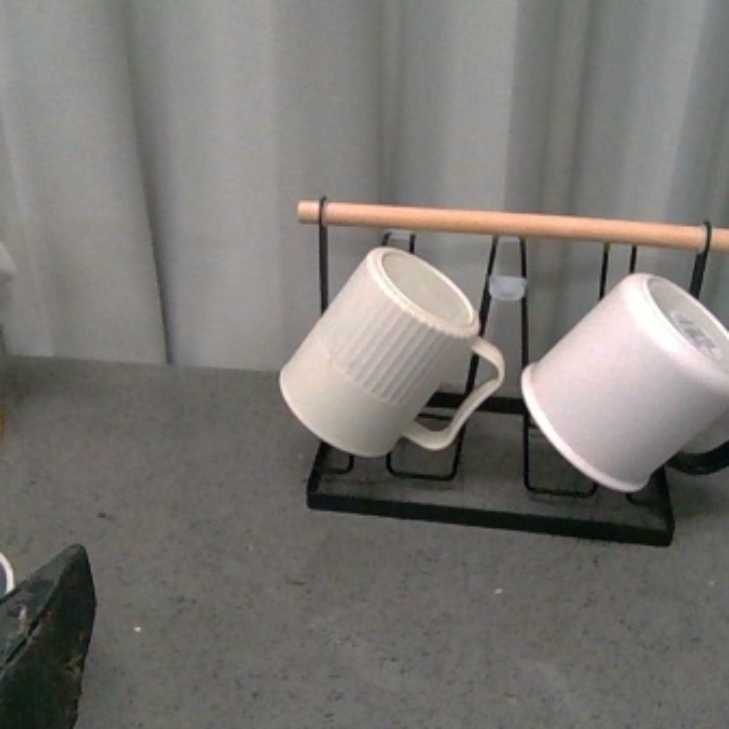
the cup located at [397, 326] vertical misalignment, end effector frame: 13.5 centimetres down
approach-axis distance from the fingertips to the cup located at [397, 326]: 32.9 centimetres
